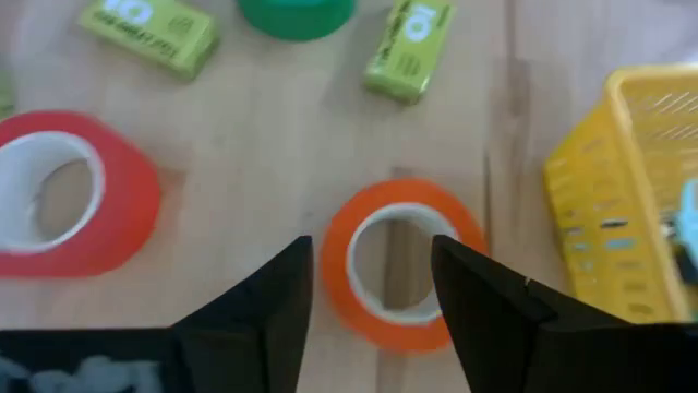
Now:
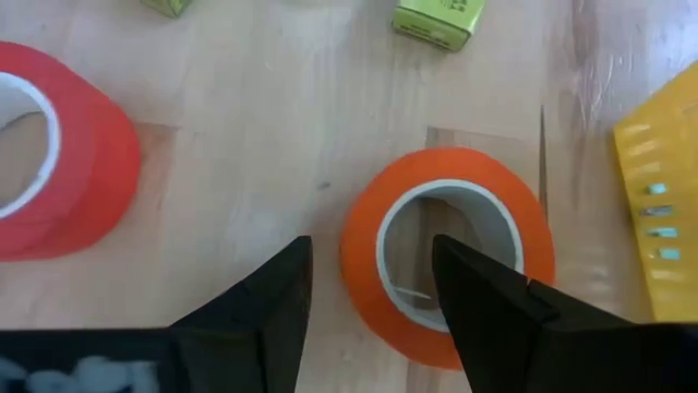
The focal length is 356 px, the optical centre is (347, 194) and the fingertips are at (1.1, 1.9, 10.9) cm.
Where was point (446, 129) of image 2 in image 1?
[406, 167]
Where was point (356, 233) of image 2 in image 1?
[330, 249]
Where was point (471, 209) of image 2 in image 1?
[427, 228]
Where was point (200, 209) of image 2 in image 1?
[207, 236]
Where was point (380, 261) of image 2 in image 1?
[351, 271]
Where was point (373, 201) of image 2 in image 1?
[345, 221]
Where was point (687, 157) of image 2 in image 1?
[588, 188]
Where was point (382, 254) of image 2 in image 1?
[353, 266]
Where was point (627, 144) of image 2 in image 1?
[553, 177]
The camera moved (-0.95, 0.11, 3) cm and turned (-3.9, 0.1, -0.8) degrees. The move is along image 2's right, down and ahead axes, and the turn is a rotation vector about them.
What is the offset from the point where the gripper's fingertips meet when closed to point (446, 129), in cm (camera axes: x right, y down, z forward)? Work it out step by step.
Same point in image 1: (406, 167)
Lens distortion: small
With the camera's turn undone = (406, 167) rotated by (3.9, -0.1, 0.8) degrees = (406, 143)
Shift in x = 406 - 446 = -40 px
Pixels from centre = 406 - 347 = 59 px
Depth = (focal length * move right - pixels from centre * move ahead) / shift = (356 * (-0.95) - 59 * 3) / (-40) = (-338.2 - 177) / (-40) = -515.2 / (-40) = 12.9 cm
Right of the camera = (x - centre x) * depth / focal length = (446 - 347) * 12.9 / 356 = 3.6 cm
Down from the camera = (y - centre y) * depth / focal length = (129 - 194) * 12.9 / 356 = -2.4 cm
From the fingertips = (right, down, depth) - fingertips = (3.6, -2.4, 12.9) - (1.1, 1.9, 10.9) = (2.5, -4.3, 2.0) cm
Would the fingertips close on that exact spot? no
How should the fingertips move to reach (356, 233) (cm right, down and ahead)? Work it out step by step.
Same point in image 1: (330, 249)
Lens distortion: small
With the camera's turn undone = (330, 249) rotated by (3.9, -0.1, 0.8) degrees = (329, 224)
Shift in x = 329 - 356 = -27 px
Pixels from centre = 329 - 347 = -18 px
Depth = (focal length * move right - pixels from centre * move ahead) / shift = (356 * (-0.95) - (-18) * 3) / (-27) = (-338.2 - (-54)) / (-27) = -284.2 / (-27) = 10.5 cm
Right of the camera = (x - centre x) * depth / focal length = (356 - 347) * 10.5 / 356 = 0.3 cm
Down from the camera = (y - centre y) * depth / focal length = (233 - 194) * 10.5 / 356 = 1.2 cm
From the fingertips = (right, down, depth) - fingertips = (0.3, 1.2, 10.5) - (1.1, 1.9, 10.9) = (-0.8, -0.7, -0.4) cm
Would the fingertips close on that exact spot? yes
